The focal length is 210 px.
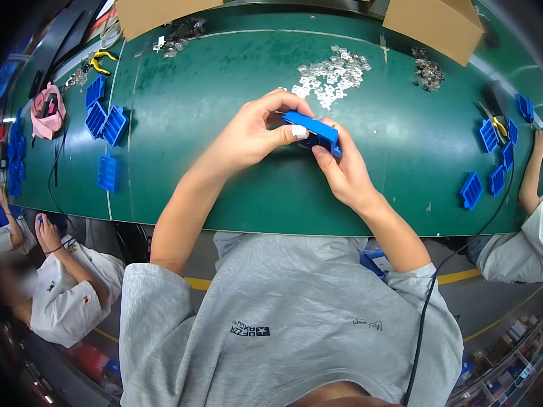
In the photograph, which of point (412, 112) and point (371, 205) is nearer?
point (371, 205)

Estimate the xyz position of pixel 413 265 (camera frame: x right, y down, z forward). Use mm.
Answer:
(255, 113, 301)

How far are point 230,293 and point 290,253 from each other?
17.6 cm

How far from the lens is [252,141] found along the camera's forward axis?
0.740 ft

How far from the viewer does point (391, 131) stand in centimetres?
30.6

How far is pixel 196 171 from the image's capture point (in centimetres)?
24.9

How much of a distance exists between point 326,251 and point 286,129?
12.66 inches

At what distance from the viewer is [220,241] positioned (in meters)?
0.522

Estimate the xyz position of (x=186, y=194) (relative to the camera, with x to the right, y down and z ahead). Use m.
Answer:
(-0.114, -0.013, 0.263)

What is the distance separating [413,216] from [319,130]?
0.271m

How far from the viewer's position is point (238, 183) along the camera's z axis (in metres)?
0.343

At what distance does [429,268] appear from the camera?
29.0cm

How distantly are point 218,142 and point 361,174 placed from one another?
7.09 inches

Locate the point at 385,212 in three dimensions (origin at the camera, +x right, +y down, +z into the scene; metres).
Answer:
(0.167, 0.013, 0.274)

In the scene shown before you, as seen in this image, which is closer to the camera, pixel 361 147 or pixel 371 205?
pixel 371 205

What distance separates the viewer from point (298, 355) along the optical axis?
18.3 centimetres

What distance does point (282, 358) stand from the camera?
0.177 m

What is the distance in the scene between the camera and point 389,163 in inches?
12.48

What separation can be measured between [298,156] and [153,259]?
12.12 inches

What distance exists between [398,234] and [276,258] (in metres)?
0.228
